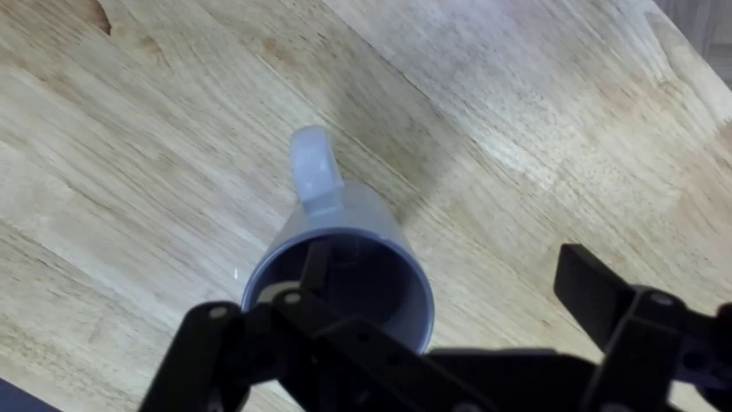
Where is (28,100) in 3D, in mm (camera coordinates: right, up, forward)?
(-220, 70, 273)

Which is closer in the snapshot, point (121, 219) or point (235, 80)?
point (235, 80)

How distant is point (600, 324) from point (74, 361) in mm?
373

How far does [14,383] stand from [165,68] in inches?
11.10

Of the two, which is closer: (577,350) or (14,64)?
(14,64)

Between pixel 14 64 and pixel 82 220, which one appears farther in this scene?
pixel 82 220

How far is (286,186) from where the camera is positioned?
29.6 cm

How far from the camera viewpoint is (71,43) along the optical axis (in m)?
0.264

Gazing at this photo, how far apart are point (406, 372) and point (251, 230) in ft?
0.797

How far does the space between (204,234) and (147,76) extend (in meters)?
0.112

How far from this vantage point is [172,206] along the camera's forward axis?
29.7 cm

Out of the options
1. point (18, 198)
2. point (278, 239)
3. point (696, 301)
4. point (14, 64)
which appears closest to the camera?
point (278, 239)

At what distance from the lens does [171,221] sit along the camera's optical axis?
30.1 centimetres

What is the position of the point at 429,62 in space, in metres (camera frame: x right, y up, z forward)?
(0.040, 0.096, 0.276)

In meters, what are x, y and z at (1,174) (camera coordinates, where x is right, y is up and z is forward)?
(-0.250, 0.023, 0.286)

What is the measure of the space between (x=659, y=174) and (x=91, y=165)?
401mm

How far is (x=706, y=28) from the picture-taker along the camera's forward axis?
0.947ft

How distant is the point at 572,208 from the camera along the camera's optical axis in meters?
0.309

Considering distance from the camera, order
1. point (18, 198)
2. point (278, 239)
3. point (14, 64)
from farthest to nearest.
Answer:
point (18, 198), point (14, 64), point (278, 239)

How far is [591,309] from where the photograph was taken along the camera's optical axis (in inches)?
5.36

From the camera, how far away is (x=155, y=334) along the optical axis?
1.073 feet

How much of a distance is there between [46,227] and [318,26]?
23.8 cm

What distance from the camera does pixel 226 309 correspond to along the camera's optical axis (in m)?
0.107
